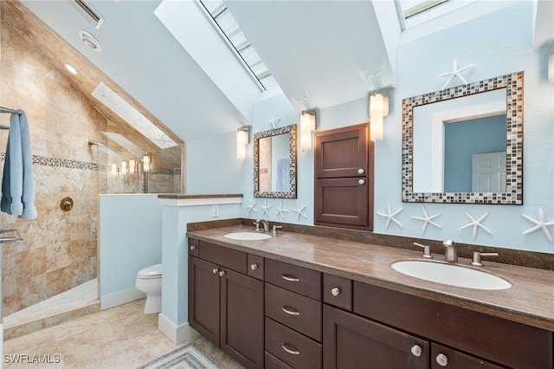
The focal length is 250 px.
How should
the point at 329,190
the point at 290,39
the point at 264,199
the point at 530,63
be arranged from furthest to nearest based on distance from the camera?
the point at 264,199, the point at 329,190, the point at 290,39, the point at 530,63

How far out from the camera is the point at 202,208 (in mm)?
2221

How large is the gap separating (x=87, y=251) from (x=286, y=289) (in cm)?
309

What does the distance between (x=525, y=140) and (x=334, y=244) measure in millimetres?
1137

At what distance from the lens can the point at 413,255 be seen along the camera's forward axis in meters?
1.43

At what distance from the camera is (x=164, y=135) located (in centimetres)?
322

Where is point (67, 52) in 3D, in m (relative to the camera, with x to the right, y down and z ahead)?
(-2.18, -1.37, 2.57)

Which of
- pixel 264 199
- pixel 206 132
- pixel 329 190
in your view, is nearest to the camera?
pixel 329 190

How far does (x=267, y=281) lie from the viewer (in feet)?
4.87

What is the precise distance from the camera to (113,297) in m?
2.63

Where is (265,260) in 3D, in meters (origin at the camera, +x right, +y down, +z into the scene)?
(-0.07, 0.46, 1.50)

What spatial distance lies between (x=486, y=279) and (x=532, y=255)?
287 millimetres

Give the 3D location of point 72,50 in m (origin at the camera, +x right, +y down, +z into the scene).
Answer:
(-2.09, -1.36, 2.52)

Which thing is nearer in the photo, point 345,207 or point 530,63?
point 530,63

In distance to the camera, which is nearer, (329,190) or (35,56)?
(329,190)

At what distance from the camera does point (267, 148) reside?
2.44 meters

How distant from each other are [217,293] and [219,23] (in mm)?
2205

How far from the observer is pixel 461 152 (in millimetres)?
1412

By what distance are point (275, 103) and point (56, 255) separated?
3.01 m

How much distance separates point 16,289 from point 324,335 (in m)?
3.04

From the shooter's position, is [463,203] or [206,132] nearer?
[463,203]

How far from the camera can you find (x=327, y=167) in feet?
6.39

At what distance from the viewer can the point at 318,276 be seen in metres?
1.24
